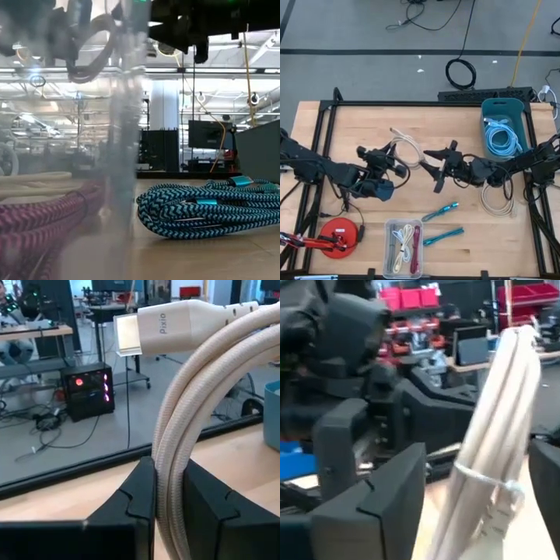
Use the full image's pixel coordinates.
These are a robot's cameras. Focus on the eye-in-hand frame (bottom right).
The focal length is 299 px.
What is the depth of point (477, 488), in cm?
11.2
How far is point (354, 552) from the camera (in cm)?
4.6
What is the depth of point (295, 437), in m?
0.214
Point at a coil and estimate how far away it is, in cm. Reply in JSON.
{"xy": [500, 409], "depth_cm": 11.2}
